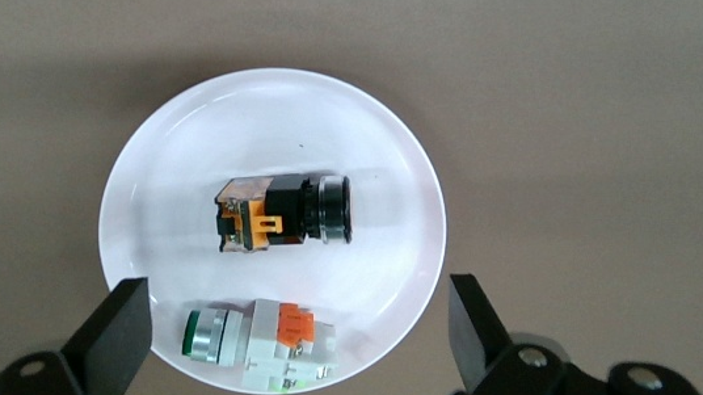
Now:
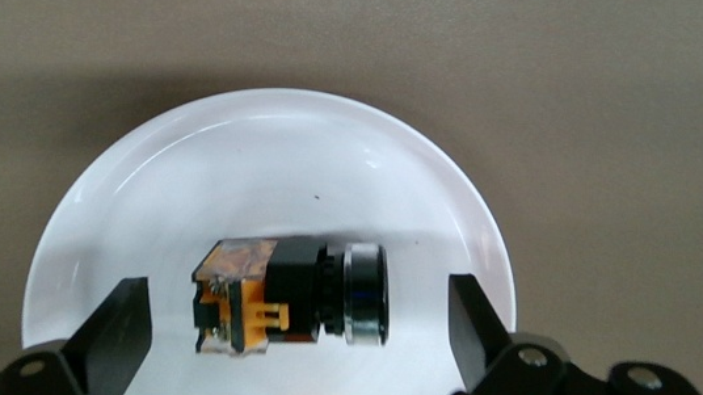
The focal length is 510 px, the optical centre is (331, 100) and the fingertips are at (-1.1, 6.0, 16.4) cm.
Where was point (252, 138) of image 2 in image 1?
[252, 104]
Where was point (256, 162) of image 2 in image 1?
[256, 121]
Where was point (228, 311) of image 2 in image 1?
[241, 223]
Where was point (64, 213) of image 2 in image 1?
[122, 162]
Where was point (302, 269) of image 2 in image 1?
[290, 193]
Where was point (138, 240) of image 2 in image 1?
[174, 179]
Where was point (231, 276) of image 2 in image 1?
[241, 198]
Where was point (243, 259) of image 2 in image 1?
[249, 189]
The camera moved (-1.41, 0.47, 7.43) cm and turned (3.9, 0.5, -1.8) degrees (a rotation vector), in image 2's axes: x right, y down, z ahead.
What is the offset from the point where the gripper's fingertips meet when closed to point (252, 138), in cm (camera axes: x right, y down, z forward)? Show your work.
In image 1: (252, 104)
Lens distortion: small
With the camera's turn undone = (252, 104) rotated by (-3.9, -0.5, 1.8) degrees = (247, 136)
Parallax in x = 247 - 252 = -5 px, too small to triangulate
Estimated depth ≈ 19.2 cm
Right of the camera = (x - centre x) * depth / focal length = (252 - 331) * 19.2 / 510 = -3.0 cm
Down from the camera = (y - centre y) * depth / focal length = (138 - 100) * 19.2 / 510 = 1.4 cm
Offset = (right, down, depth) - fingertips = (-3.0, 1.4, 19.2) - (-1.1, 6.0, 16.4) = (-1.9, -4.6, 2.8) cm
Between the fingers? no
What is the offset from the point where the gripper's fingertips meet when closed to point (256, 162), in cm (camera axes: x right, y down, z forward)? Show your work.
In image 1: (256, 121)
Lens distortion: small
With the camera's turn undone = (256, 121) rotated by (-3.9, -0.5, 1.8) degrees = (250, 154)
Parallax in y = 154 - 162 = -8 px, too small to triangulate
Estimated depth ≈ 19.5 cm
Right of the camera = (x - centre x) * depth / focal length = (256 - 331) * 19.5 / 510 = -2.9 cm
Down from the camera = (y - centre y) * depth / focal length = (162 - 100) * 19.5 / 510 = 2.4 cm
Offset = (right, down, depth) - fingertips = (-2.9, 2.4, 19.5) - (-1.1, 6.0, 16.4) = (-1.8, -3.6, 3.1) cm
Between the fingers? no
